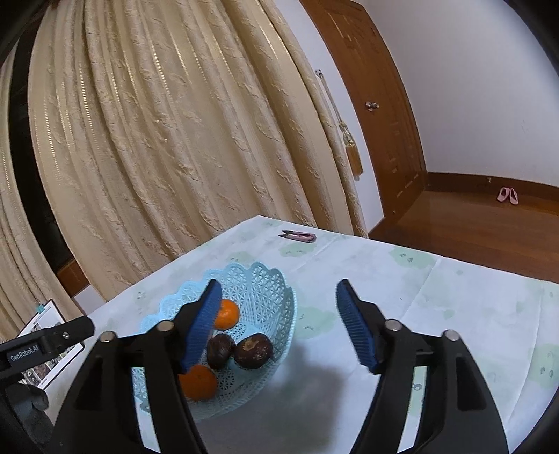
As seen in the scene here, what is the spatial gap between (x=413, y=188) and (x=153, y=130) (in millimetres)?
2061

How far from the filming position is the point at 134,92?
0.53 meters

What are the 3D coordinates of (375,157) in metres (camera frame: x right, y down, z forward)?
(0.685, -0.498, 1.333)

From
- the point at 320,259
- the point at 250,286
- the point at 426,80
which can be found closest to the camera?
the point at 250,286

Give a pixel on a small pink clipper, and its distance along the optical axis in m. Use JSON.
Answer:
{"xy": [300, 236], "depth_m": 0.400}

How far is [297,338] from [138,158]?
751mm

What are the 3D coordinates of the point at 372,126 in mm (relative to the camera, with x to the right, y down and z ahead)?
(678, -725, 1291)

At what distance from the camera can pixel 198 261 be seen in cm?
47.9

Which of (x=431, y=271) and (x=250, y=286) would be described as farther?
(x=250, y=286)

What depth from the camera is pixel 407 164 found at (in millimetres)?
1619

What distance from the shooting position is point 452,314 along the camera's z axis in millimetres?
137

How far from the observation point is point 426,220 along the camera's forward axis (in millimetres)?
1464

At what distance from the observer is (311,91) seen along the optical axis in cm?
79.3

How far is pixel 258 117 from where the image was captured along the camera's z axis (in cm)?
75.3

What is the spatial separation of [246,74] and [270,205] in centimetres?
54.6

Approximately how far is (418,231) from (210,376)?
170.9cm

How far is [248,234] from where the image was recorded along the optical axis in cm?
51.0

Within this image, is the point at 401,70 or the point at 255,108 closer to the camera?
the point at 255,108

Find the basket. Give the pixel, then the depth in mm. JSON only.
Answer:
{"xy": [265, 283], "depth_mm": 247}
